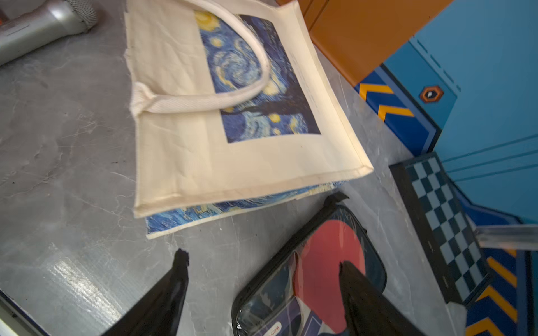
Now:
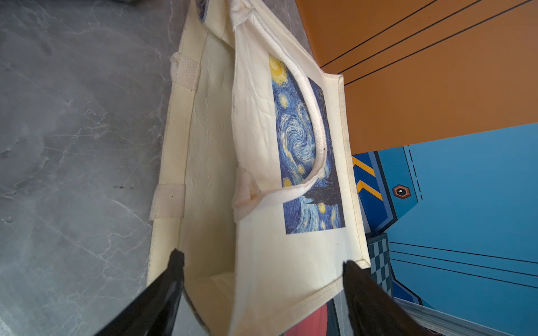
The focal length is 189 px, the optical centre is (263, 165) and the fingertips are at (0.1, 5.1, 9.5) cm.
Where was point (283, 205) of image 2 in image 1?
[223, 121]
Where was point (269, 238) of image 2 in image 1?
[202, 144]
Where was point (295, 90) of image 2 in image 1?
[231, 30]
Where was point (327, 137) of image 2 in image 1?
[279, 59]
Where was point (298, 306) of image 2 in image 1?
[238, 192]
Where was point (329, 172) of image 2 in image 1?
[286, 88]
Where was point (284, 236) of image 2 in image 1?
[225, 145]
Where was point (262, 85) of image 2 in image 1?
[185, 34]
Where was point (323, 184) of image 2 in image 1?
[277, 99]
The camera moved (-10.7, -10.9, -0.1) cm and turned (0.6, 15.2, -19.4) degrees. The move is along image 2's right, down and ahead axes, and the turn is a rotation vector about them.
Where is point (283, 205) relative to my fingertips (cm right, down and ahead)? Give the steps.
In image 1: (223, 121)
Lens distortion: small
Corrected for the turn = (223, 121) rotated by (-0.6, -15.2, 19.4) degrees = (186, 99)
Parallax in y = 99 - 205 = -106 px
Pixels from centre = 99 - 165 = -66 px
Depth = (focal length · move down - pixels from centre · move ahead) / parallax = (189 · (-10.9) - (-66) · (-0.1)) / (-106) = (-2060.1 - 6.6) / (-106) = -2066.7 / (-106) = 19.5 cm
Right of the camera ≈ 2.1 cm
Down from the camera ≈ 3.9 cm
From the fingertips = (right, down, depth) - fingertips = (2.1, 3.9, 19.5) - (0.1, 5.1, 9.5) = (2.0, -1.2, 10.0) cm
Between the fingers? no
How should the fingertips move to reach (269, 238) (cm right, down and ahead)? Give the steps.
In image 1: (202, 144)
Lens distortion: small
Corrected for the turn = (202, 144) rotated by (-0.6, -15.2, 19.4) degrees = (153, 113)
Parallax in y = 113 - 238 = -125 px
Pixels from centre = 113 - 165 = -52 px
Depth = (focal length · move down - pixels from centre · move ahead) / parallax = (189 · (-10.9) - (-52) · (-0.1)) / (-125) = (-2060.1 - 5.2) / (-125) = -2065.3 / (-125) = 16.5 cm
Right of the camera ≈ 0.5 cm
Down from the camera ≈ 6.0 cm
From the fingertips = (right, down, depth) - fingertips = (0.5, 6.0, 16.5) - (0.1, 5.1, 9.5) = (0.4, 0.9, 7.0) cm
Between the fingers? no
